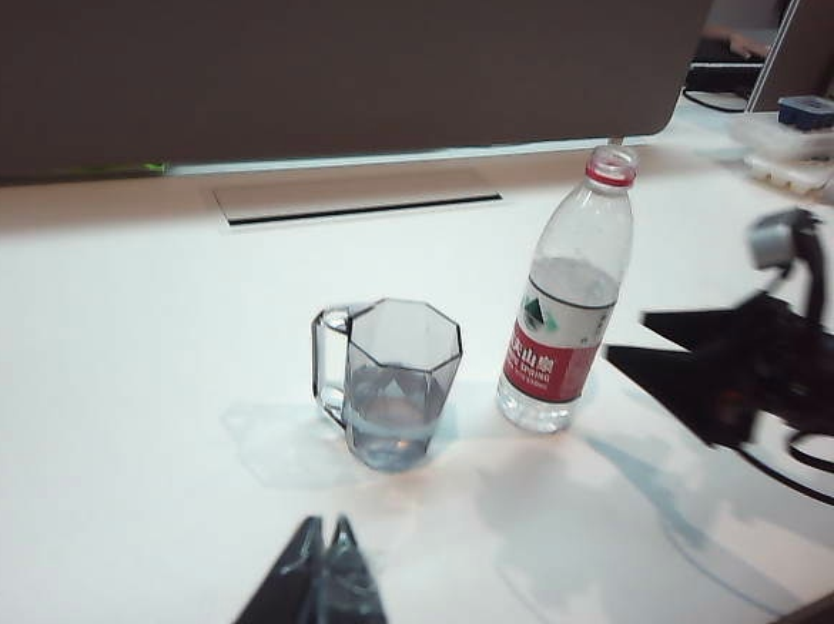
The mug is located 38.3 centimetres from the end effector's fingertips.
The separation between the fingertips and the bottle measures 38.4 centimetres.
